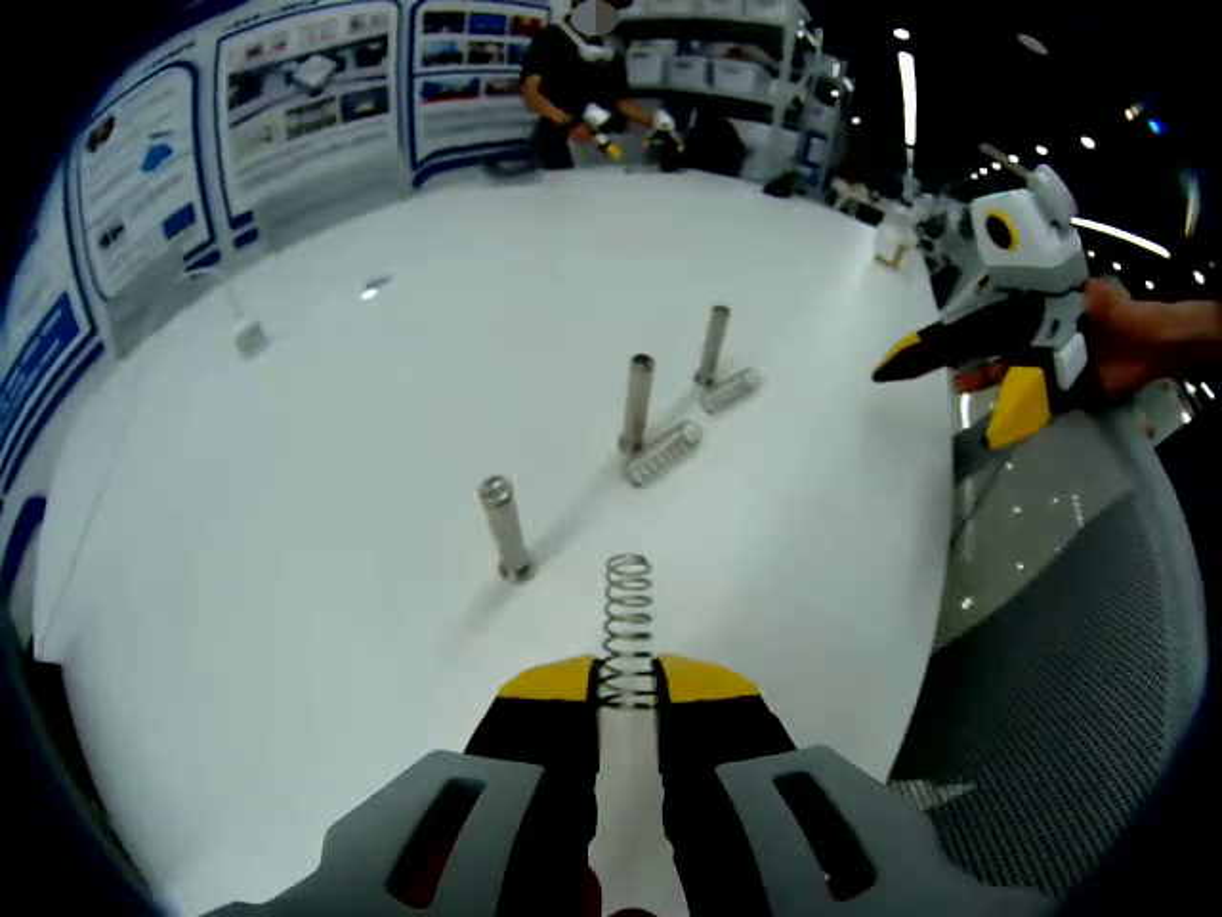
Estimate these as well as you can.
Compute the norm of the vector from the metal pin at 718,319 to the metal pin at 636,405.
approx. 0.090m
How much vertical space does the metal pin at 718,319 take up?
approx. 0.058m
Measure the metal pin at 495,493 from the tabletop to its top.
approx. 0.059m
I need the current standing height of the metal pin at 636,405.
approx. 0.058m
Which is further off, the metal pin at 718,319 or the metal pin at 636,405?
the metal pin at 718,319
